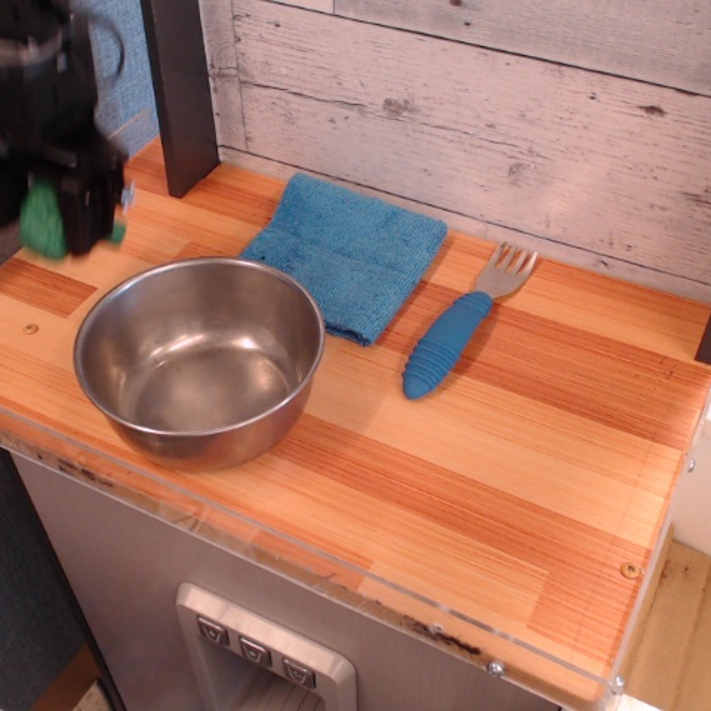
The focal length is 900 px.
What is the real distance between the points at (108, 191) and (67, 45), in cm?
6.6
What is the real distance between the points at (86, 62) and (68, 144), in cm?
4.0
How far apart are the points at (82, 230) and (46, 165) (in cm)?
3.4
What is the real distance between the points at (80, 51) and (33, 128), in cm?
4.2
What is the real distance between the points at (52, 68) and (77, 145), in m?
0.03
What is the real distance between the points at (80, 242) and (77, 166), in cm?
3.9
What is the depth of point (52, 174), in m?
0.43
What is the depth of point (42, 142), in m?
0.41
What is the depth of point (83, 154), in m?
0.41
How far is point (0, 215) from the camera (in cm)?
45.8
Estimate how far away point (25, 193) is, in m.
0.47
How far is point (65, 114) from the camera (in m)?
0.42
